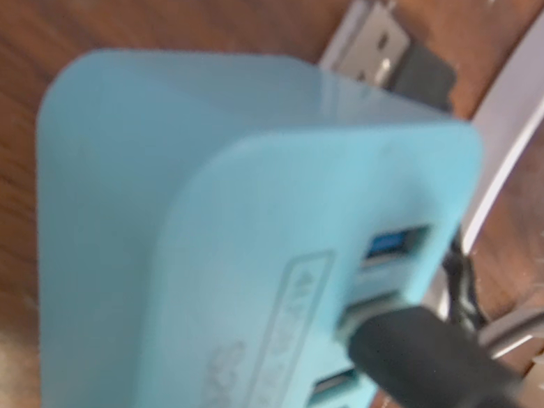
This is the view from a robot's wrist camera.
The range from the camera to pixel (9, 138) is 6 centimeters.
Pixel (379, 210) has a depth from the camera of 7 centimeters.
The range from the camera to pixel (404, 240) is 8 centimeters.
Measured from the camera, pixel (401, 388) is 7 centimeters away.
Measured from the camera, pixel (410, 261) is 8 centimeters away.
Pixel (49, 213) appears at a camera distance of 6 centimeters.
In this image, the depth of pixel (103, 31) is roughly 6 centimeters.
